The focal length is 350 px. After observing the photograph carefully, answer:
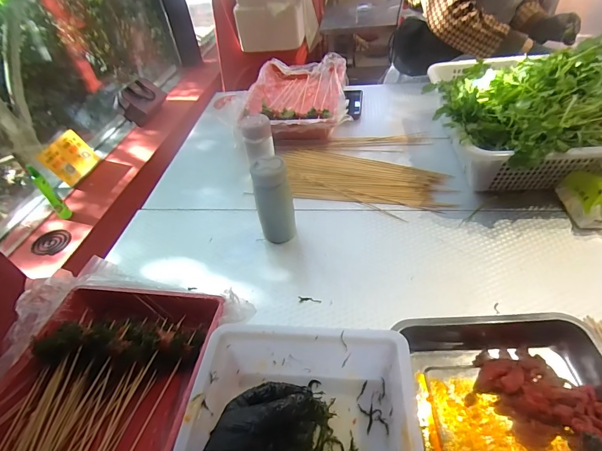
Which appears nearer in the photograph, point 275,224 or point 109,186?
point 275,224

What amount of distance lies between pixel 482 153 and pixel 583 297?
0.28 metres

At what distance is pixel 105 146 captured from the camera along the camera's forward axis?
4.520 feet

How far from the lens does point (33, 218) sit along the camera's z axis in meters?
1.11

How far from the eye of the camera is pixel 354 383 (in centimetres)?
46.1

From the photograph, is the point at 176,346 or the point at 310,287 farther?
the point at 310,287

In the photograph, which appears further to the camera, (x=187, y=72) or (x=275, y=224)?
(x=187, y=72)

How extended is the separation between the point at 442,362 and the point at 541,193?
425mm

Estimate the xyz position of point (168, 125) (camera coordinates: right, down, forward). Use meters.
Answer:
(-0.609, -0.462, 1.590)

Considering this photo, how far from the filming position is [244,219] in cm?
69.2

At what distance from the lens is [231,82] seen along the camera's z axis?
5.427 ft

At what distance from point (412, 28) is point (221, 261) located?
3.203 feet

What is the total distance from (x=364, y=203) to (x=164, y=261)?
40.8cm

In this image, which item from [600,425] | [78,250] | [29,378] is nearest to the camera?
[600,425]

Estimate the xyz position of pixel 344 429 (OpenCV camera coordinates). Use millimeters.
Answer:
(53, 250, 424)

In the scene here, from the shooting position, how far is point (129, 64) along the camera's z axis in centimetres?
239.4

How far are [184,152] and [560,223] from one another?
0.84m

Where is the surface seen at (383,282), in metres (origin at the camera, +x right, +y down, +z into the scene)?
(0.139, 0.096, 0.582)

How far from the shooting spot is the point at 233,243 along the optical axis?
0.67 m

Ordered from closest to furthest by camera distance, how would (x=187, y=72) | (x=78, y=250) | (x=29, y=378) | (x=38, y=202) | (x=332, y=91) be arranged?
(x=29, y=378) → (x=332, y=91) → (x=78, y=250) → (x=38, y=202) → (x=187, y=72)

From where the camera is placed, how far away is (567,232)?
0.61 m

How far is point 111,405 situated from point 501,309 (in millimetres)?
548

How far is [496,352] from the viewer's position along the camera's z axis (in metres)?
0.46
